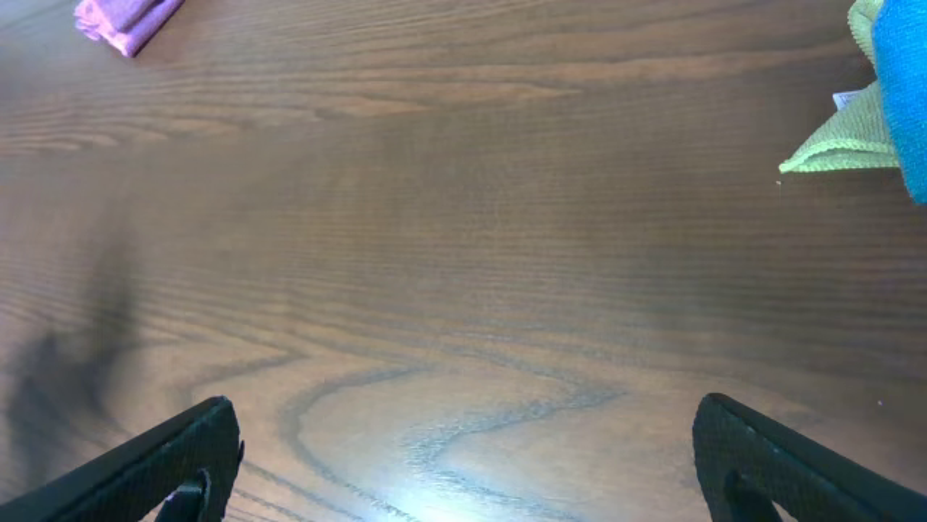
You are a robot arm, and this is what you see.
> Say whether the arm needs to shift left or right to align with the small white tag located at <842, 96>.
right
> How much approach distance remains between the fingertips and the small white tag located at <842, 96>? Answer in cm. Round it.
about 18 centimeters
